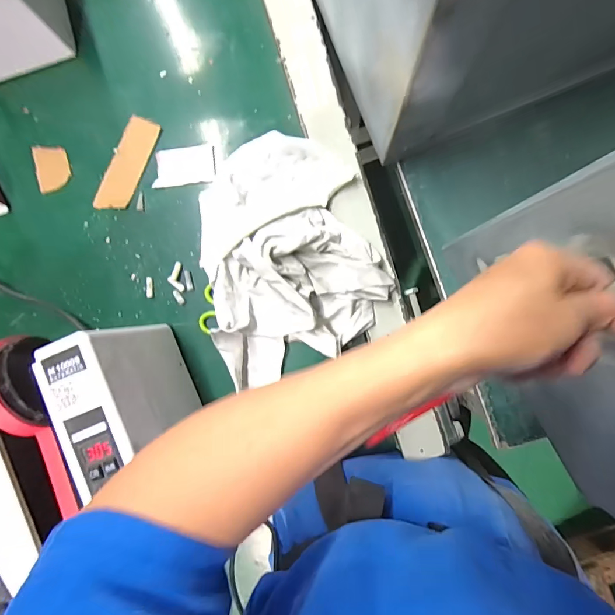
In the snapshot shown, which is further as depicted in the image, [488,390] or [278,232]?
[488,390]

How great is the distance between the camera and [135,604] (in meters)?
0.151

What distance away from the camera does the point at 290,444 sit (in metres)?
0.169

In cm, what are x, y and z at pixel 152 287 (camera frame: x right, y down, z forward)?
(-18.2, -2.3, 45.0)

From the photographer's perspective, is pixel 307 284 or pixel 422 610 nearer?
pixel 422 610

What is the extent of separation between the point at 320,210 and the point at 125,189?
9.18 inches

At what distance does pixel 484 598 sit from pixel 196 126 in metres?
0.493

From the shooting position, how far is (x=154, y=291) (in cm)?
45.1

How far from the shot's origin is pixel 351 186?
0.423m

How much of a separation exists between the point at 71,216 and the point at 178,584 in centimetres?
44.1

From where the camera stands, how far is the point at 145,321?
1.482ft

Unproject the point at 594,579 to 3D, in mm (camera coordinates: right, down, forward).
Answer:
(745, 705, 994)

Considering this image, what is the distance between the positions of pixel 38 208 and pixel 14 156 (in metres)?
0.069

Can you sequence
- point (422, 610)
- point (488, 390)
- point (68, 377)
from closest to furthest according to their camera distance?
point (422, 610) → point (68, 377) → point (488, 390)

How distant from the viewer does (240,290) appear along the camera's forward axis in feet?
1.333

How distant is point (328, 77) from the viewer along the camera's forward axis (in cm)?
42.5

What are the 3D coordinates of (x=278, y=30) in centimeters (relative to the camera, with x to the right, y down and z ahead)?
(-3.3, -31.5, 43.5)

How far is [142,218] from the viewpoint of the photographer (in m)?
0.453

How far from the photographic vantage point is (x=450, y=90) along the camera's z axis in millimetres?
306

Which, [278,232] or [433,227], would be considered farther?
[433,227]

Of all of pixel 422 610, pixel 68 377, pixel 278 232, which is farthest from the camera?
pixel 278 232

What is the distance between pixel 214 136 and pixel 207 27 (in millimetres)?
131

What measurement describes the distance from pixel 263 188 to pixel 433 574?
36.3 centimetres
